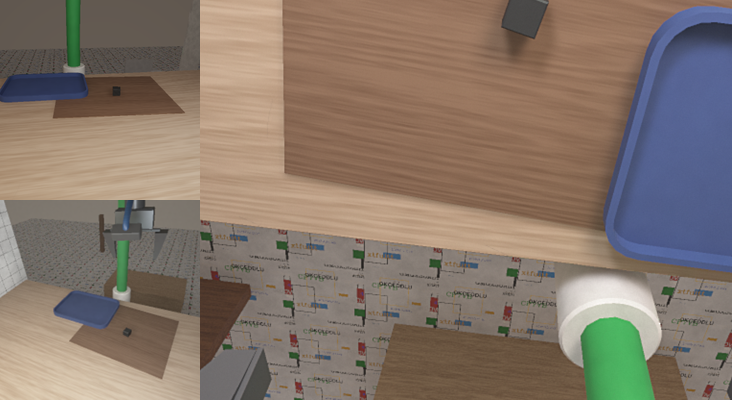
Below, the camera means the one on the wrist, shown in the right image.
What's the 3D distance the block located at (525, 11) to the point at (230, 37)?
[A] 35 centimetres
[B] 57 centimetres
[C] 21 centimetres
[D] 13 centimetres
C
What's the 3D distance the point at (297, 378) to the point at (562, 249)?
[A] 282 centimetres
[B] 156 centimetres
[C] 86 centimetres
B
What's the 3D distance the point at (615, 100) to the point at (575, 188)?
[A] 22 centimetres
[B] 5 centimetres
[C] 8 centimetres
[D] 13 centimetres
C
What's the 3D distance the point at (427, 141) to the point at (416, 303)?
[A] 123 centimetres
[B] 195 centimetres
A
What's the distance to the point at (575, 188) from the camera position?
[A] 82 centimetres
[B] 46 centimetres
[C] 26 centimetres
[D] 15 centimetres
B
